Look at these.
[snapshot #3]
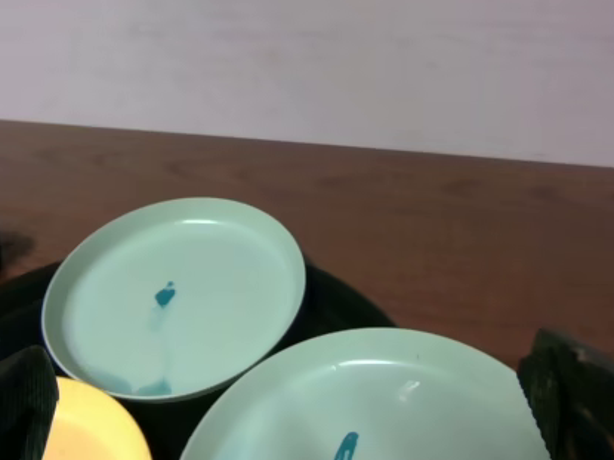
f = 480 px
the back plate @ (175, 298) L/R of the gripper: Left
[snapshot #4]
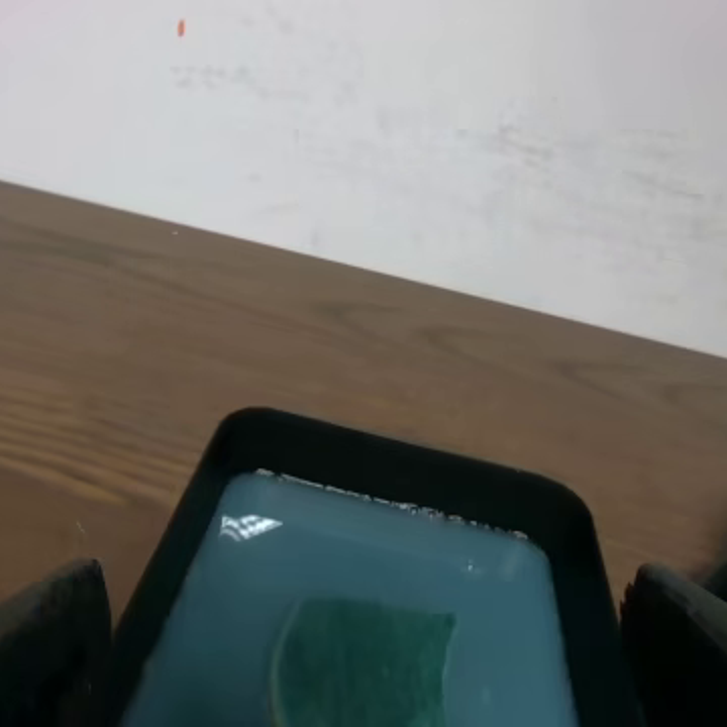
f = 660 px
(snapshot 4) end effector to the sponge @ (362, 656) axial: 4.6 inches
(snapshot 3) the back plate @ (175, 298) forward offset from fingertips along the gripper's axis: 8.7 inches
